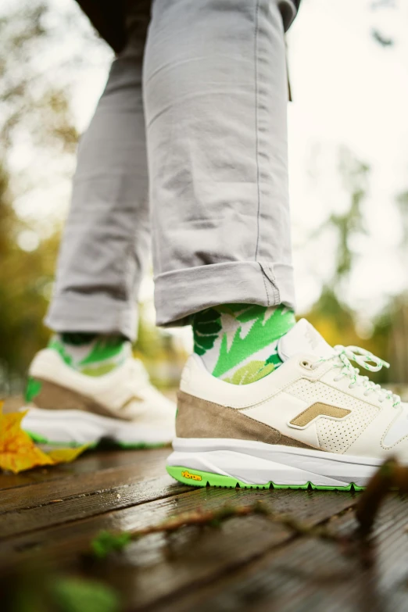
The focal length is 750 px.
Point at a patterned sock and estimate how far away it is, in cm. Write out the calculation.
Location: (241, 340)
Edge pixels: (194, 349), (294, 324)
Size in the image = sqrt((294 - 194)**2 + (349 - 324)**2) = 103 px
Real size ~ 10.3 cm
Depth = focal length * real size / size in the image = 750 * 10.3 / 103 = 75.0 cm
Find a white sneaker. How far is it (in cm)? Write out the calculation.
Location: (96, 405)
Edge pixels: (32, 394), (174, 417)
Size in the image = sqrt((174 - 32)**2 + (417 - 394)**2) = 144 px
Real size ~ 19.6 cm
Depth = focal length * real size / size in the image = 750 * 19.6 / 144 = 102.1 cm
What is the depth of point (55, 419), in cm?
100.1
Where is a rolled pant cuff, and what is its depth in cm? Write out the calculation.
Location: (220, 289)
Edge pixels: (155, 298), (292, 278)
Size in the image = sqrt((292 - 155)**2 + (298 - 278)**2) = 138 px
Real size ~ 13.3 cm
Depth = focal length * real size / size in the image = 750 * 13.3 / 138 = 72.3 cm
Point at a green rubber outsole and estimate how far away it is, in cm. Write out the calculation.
Location: (234, 483)
Edge pixels: (170, 475), (361, 489)
Size in the image = sqrt((361 - 170)**2 + (489 - 475)**2) = 192 px
Real size ~ 18.3 cm
Depth = focal length * real size / size in the image = 750 * 18.3 / 192 = 71.5 cm
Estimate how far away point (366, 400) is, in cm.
71.3
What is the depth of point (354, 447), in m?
0.699
